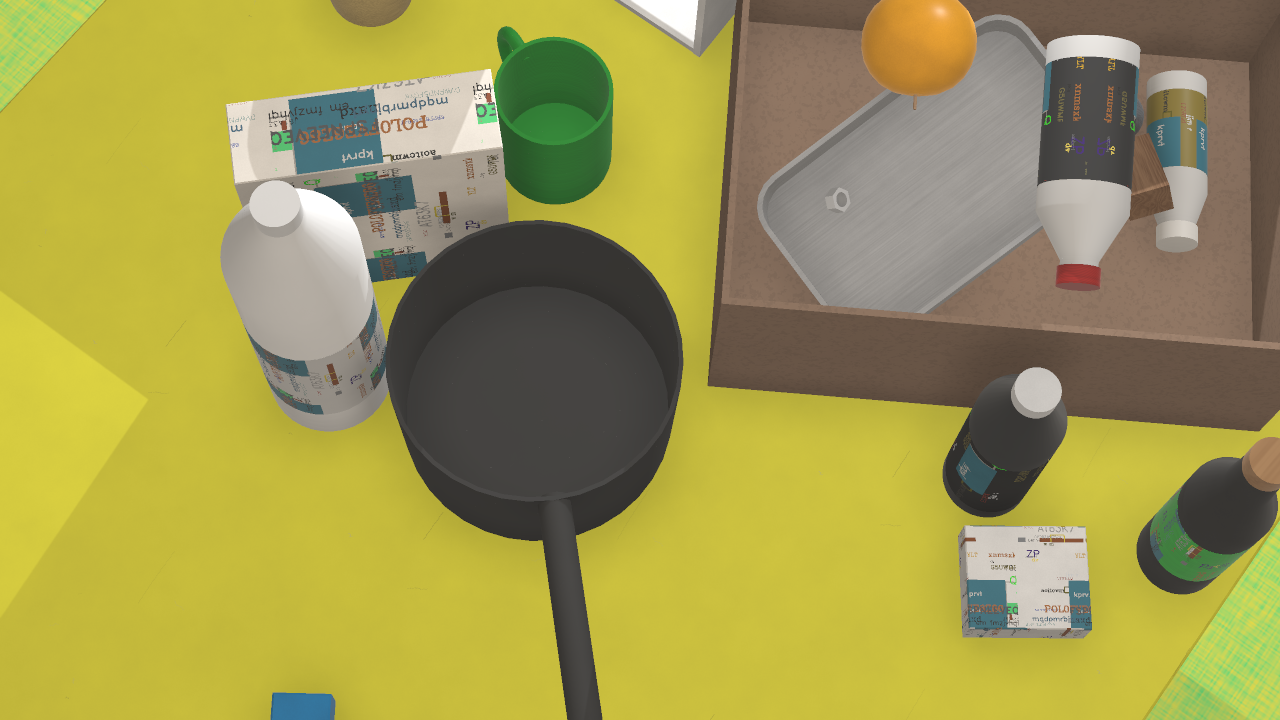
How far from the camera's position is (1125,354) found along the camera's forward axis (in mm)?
1482

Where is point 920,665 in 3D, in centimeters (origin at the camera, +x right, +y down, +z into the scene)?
(19.5, 21.2, 154.9)

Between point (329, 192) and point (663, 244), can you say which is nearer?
point (329, 192)

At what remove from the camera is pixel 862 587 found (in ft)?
5.14

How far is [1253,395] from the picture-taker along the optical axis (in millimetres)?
1539

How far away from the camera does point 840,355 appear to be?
152.8 centimetres

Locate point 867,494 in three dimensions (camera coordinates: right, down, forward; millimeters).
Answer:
(162, 96, 1589)

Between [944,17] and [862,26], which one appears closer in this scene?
[944,17]

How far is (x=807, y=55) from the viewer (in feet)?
5.57

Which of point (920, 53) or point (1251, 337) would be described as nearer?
point (920, 53)

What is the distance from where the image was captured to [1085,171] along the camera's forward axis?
149.1cm

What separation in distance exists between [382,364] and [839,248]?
34.3 centimetres

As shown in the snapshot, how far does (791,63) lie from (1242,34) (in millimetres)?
337

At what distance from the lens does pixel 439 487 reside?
5.007ft

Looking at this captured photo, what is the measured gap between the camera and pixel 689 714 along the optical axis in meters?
1.53

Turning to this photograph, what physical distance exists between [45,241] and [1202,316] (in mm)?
851

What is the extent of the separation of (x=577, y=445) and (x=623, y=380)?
0.06m
